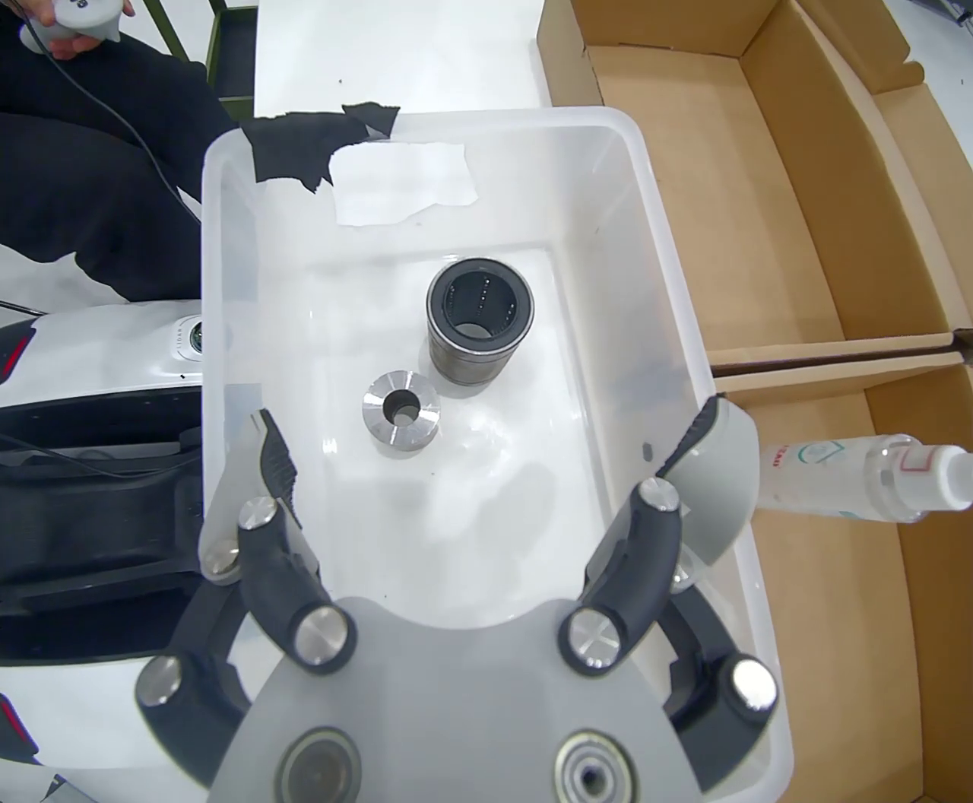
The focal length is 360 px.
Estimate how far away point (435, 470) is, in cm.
22.4
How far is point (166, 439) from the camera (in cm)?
56.3
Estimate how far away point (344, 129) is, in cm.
15.4
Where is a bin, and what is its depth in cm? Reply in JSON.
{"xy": [425, 119], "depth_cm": 15.7}
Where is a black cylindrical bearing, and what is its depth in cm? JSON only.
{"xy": [480, 318], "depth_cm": 23.0}
